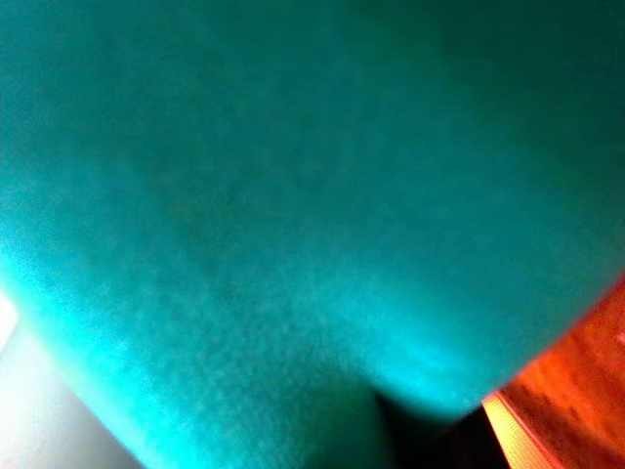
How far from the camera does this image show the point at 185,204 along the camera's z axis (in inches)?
2.11

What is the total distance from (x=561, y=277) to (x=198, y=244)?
54 mm

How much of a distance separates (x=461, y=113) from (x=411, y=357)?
0.120ft

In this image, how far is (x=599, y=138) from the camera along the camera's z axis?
57 mm

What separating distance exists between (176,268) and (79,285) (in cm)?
1.3

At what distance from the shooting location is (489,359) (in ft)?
0.19

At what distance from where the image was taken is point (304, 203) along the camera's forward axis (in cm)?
5.4

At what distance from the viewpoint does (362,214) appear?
56mm

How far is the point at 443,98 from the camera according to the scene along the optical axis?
0.06 meters

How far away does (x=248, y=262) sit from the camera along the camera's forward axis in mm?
54

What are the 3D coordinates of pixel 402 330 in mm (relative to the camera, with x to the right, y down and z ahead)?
(14, 14, 56)

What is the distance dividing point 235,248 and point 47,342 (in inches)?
1.10

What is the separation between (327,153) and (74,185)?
0.112ft

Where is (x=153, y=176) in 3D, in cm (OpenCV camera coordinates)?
(-2.1, -0.8, 5.3)

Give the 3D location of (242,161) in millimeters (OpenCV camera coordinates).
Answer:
(-9, -10, 53)

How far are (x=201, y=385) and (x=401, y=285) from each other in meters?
0.03

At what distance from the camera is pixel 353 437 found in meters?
0.06

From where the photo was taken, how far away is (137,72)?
0.05m
